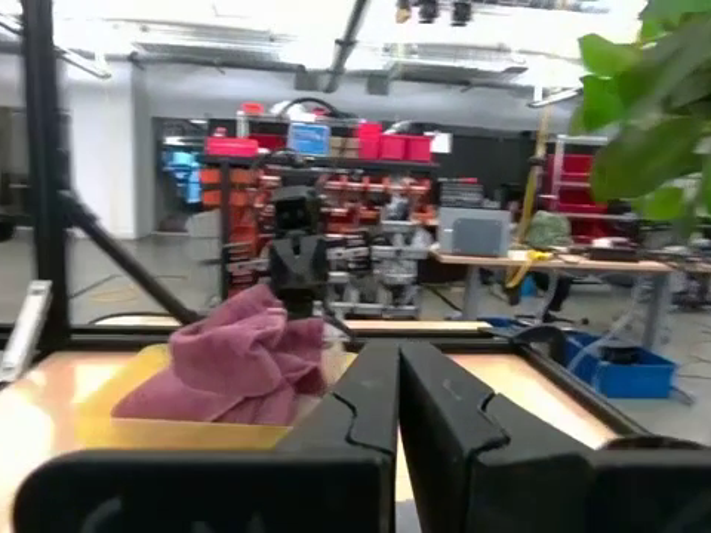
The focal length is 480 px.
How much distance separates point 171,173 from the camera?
15.397 ft

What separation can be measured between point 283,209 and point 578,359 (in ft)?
8.046

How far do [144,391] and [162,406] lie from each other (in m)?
0.031

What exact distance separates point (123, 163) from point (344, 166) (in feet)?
10.909

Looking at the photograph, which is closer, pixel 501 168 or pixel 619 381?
pixel 619 381

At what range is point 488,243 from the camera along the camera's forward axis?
226.8 cm

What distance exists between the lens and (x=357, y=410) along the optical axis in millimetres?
66

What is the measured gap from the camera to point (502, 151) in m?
4.230

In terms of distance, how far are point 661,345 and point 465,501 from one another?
327.8 centimetres

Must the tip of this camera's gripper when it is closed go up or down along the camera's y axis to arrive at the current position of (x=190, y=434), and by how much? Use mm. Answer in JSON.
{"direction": "down", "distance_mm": 120}

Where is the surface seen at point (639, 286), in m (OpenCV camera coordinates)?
(1.668, 0.118, 2.803)

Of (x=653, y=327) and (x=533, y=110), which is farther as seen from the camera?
(x=533, y=110)

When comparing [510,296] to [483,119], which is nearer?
[510,296]

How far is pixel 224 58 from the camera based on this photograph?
4.551 metres

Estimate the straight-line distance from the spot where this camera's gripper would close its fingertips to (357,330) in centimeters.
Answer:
69.8

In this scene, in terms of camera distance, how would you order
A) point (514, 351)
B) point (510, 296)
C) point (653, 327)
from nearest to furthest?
1. point (514, 351)
2. point (653, 327)
3. point (510, 296)

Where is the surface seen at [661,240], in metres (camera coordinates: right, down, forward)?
(1.928, -0.163, 3.004)

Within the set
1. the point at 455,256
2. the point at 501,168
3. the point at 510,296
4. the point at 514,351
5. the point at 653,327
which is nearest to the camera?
the point at 514,351

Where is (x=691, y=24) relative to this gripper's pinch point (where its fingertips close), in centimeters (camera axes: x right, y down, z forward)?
(13.4, -12.2, 9.4)

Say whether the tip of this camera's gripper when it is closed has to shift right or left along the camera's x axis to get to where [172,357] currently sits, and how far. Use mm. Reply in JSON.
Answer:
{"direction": "left", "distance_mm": 172}

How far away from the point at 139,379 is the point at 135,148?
4734mm

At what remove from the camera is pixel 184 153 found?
15.303 feet

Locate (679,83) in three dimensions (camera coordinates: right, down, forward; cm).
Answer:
(14.3, -8.1, 21.1)

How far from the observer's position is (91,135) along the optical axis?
4.549 m

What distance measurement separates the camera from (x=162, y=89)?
455.5cm

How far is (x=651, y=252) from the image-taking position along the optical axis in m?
2.683

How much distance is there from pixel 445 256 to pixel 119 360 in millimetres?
1745
